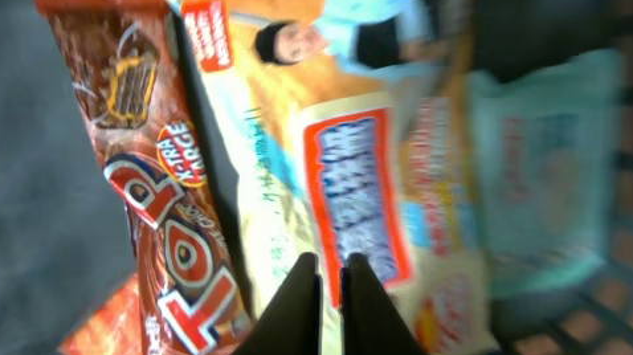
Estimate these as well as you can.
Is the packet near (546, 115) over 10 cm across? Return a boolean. false
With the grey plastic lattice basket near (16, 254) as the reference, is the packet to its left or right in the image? right
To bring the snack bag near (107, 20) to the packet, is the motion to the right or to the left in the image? right
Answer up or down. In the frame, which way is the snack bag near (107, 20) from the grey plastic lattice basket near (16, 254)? up
